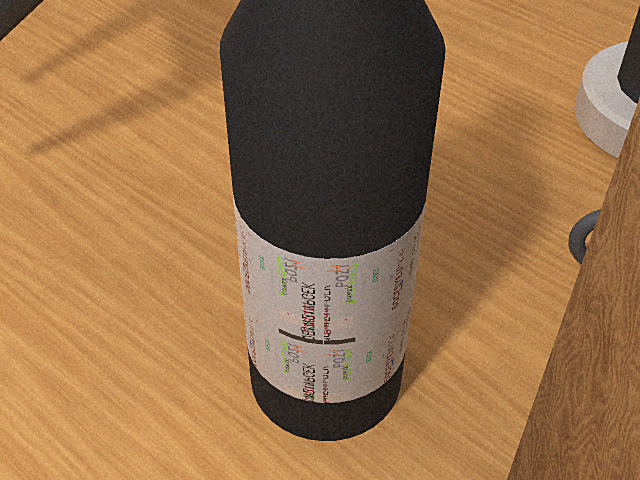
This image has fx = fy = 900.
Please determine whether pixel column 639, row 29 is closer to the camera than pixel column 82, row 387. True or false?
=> false
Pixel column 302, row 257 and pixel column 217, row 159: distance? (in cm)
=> approximately 28.0 cm
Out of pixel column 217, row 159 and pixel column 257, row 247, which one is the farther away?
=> pixel column 217, row 159
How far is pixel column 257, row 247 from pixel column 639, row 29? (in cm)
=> approximately 35.6 cm
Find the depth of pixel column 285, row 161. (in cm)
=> approximately 34.1 cm
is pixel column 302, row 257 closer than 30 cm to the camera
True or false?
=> false
